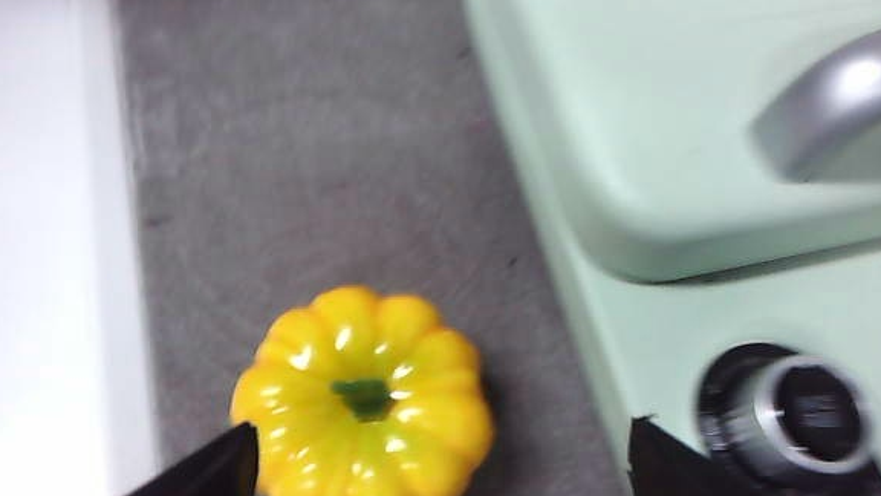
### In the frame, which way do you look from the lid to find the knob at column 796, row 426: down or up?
down

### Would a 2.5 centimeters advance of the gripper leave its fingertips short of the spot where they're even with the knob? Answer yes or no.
yes

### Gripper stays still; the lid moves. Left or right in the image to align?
left

